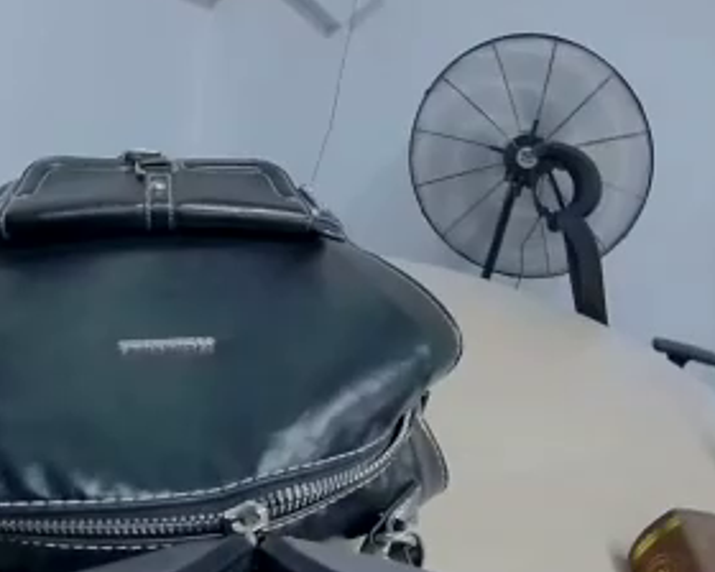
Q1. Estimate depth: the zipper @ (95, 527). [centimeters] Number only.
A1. 7.5

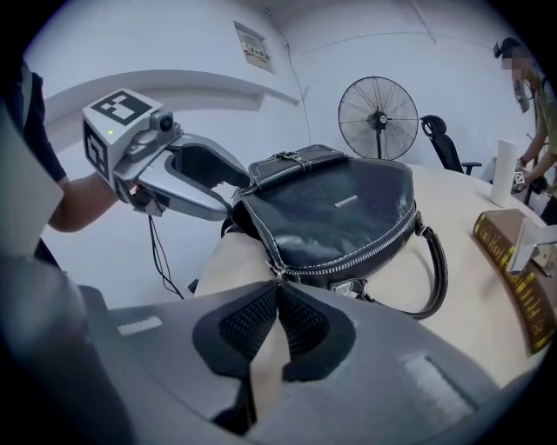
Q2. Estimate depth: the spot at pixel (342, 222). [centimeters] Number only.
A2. 12.6

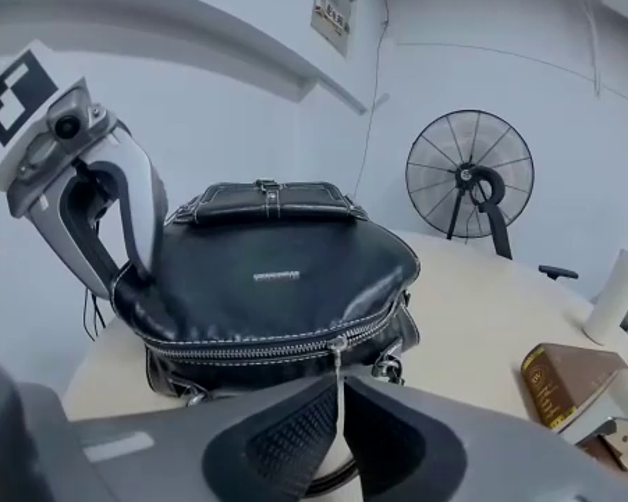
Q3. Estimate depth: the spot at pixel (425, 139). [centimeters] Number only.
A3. 100.2

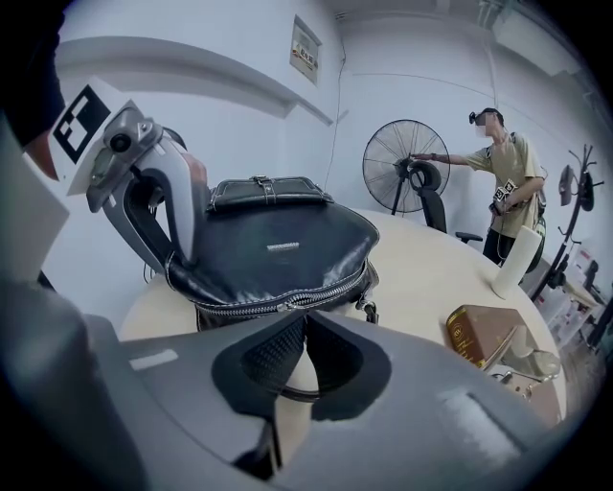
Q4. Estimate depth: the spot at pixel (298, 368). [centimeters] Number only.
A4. 11.7

